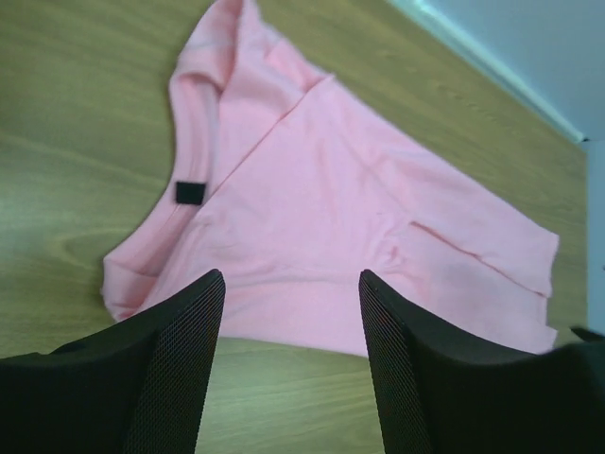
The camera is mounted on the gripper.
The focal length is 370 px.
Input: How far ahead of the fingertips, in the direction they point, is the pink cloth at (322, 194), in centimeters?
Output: 15.3 cm
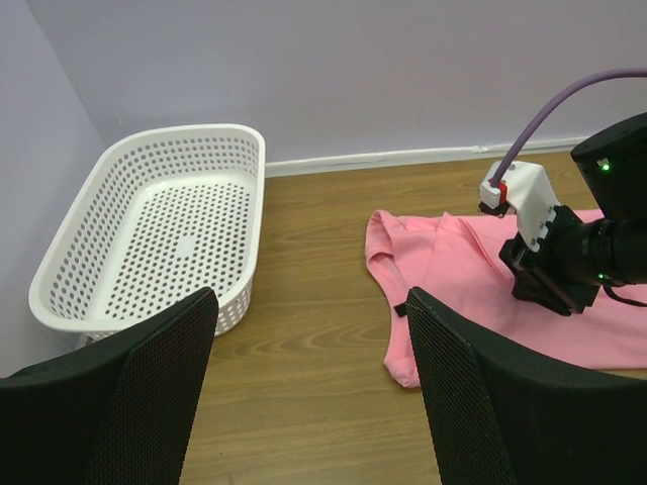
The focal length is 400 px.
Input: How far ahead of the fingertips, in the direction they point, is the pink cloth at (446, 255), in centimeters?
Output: 23.7 cm
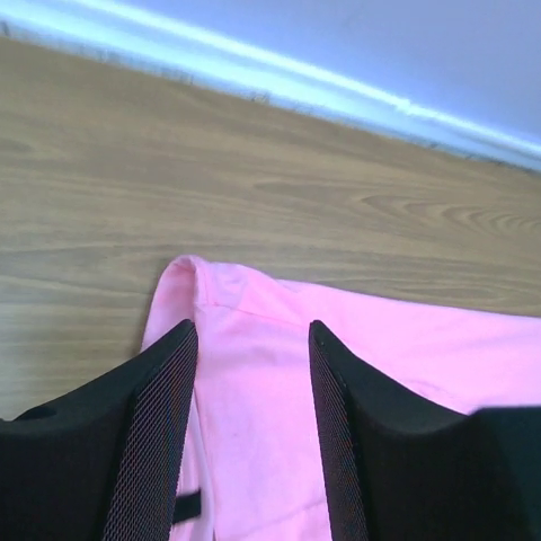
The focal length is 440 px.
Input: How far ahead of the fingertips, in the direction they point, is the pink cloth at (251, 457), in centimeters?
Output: 0.9 cm
